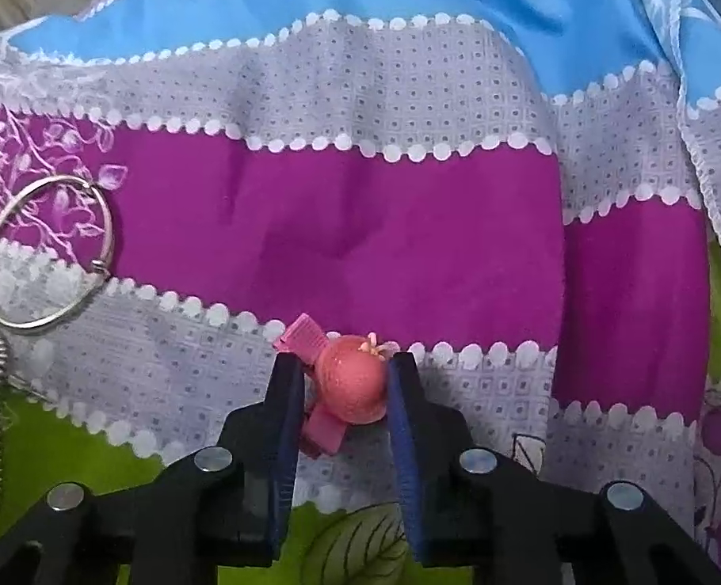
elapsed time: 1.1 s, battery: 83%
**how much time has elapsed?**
1.1 s has elapsed.

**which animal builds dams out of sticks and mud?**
a beaver

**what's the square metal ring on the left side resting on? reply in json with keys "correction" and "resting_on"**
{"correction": "the metal ring is round, not square", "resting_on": "patterned fabric"}

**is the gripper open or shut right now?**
partly open, around a small object

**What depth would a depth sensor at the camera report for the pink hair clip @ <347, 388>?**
0.121 m

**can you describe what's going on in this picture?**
two black gripper jaws reach in from the bottom around a small pinkish piece with a round, hat-like top. it's lying on a fabric with wide bands of blue, grey, purple and green, edged with white dots. a round metal ring sits off to the left.

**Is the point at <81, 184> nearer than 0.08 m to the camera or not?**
no

